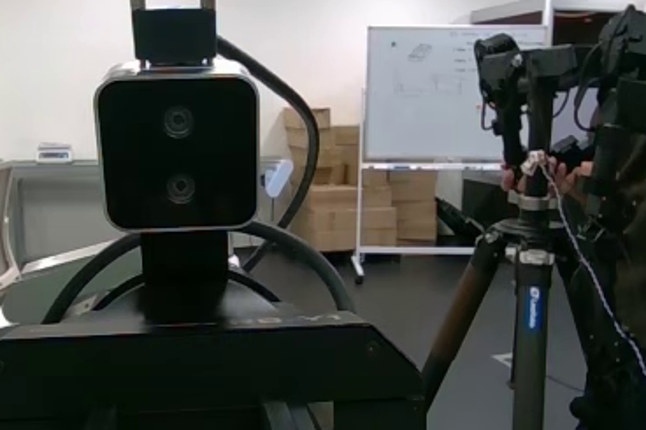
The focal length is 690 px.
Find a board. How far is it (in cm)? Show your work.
Pixel: (416, 92)
Edges: (455, 25), (455, 160)
Span in pixels = 160 - 25 = 135 px
Physical span ≈ 99.2 cm
Distance = focal length · physical span / span in pixels = 690 · 99.2 / 135 = 507.0 cm
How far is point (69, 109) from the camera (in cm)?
532.8
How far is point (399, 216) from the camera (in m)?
5.422
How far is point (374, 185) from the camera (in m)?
5.369
